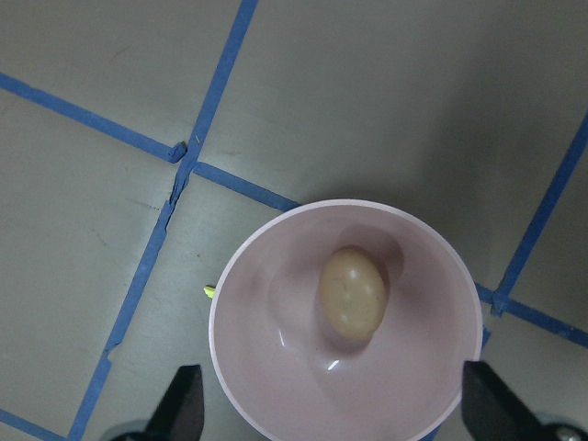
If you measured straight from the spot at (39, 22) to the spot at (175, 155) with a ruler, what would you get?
5.0 inches.
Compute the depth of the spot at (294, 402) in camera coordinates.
10.6 inches.
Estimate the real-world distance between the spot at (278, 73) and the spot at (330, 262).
5.1 inches.
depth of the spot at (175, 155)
11.4 inches.
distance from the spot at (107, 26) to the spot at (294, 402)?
10.8 inches.
